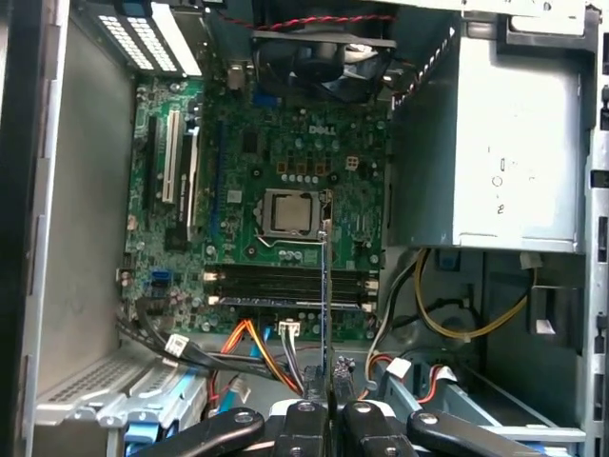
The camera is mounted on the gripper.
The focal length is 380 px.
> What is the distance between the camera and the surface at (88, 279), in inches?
It's 11.8 inches away.
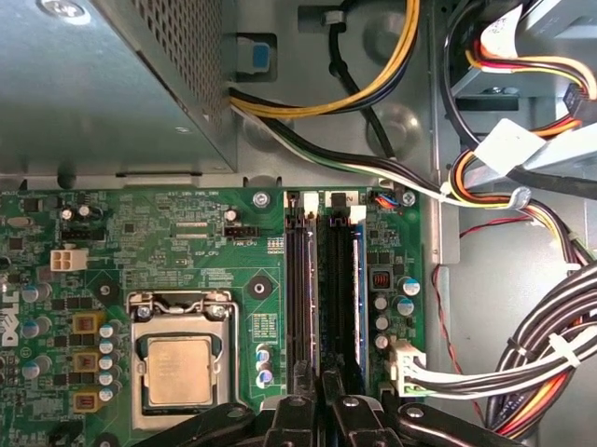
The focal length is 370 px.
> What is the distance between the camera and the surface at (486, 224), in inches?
It's 7.7 inches away.
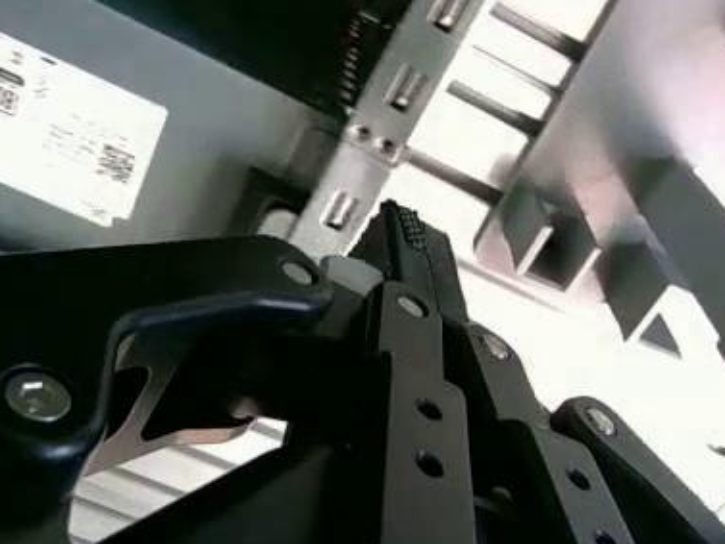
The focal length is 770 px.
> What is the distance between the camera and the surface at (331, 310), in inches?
It's 4.8 inches away.
